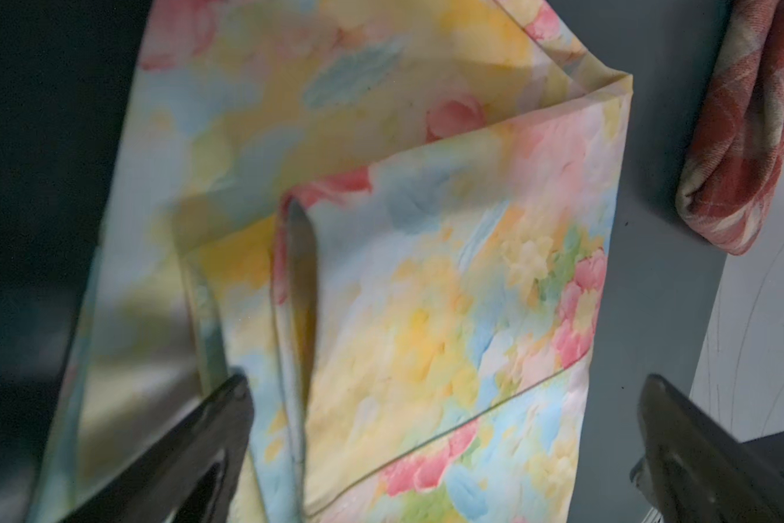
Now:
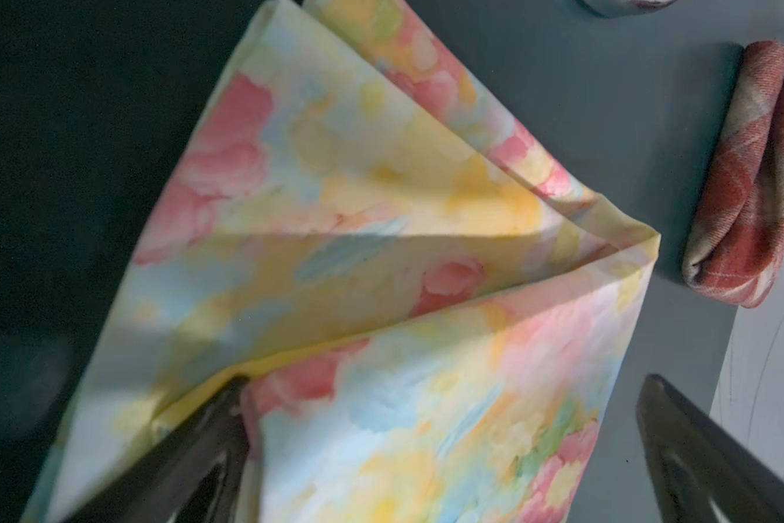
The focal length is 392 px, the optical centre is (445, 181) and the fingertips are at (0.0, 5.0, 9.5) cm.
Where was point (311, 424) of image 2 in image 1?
[356, 214]
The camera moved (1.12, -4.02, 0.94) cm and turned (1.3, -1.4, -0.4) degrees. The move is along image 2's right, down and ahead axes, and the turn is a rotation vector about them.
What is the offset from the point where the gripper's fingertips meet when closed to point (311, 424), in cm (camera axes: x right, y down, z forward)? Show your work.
In image 1: (356, 214)
Lens distortion: small
With the camera's turn undone = (356, 214) rotated by (-1.3, 1.4, 0.4) degrees = (366, 222)
Disparity in y = 222 - 424 = -202 px
Pixels from centre = 222 - 181 = 41 px
Depth = (focal length × move down - pixels from centre × move ahead) / disparity = (392 × (-4.02) - 41 × 0.94) / (-202) = (-1575.84 - 38.54) / (-202) = -1614.38 / (-202) = 8.0 cm
Right of the camera ≈ -2.7 cm
Down from the camera ≈ 4.7 cm
From the fingertips = (right, down, depth) - fingertips = (-2.7, 4.7, 8.0) - (0.0, 5.0, 9.5) = (-2.7, -0.3, -1.5) cm
Between the fingers? maybe
